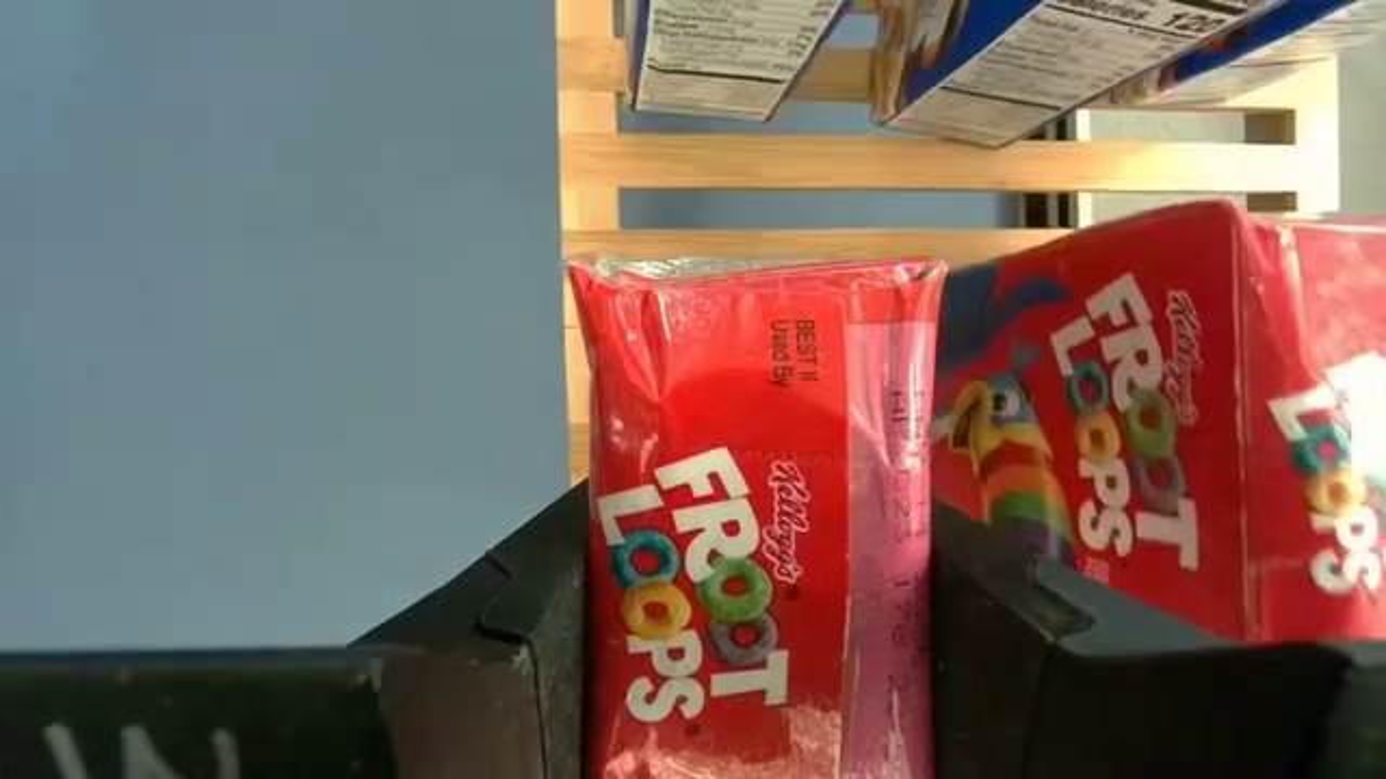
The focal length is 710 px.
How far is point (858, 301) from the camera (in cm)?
7.9
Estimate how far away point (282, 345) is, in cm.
34.8
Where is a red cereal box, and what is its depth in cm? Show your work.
Location: (763, 358)
Endpoints: (592, 519), (927, 519)
Span in the image = 927 - 592 = 335 px
Physical span ≈ 3.8 cm
Distance = focal length * physical span / span in the image = 710 * 3.8 / 335 = 8.1 cm
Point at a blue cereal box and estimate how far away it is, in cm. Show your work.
Location: (720, 50)
Endpoints: (629, 60), (808, 60)
Span in the image = 808 - 629 = 179 px
Physical span ≈ 4.1 cm
Distance = focal length * physical span / span in the image = 710 * 4.1 / 179 = 16.3 cm
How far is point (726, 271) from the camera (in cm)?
8.1
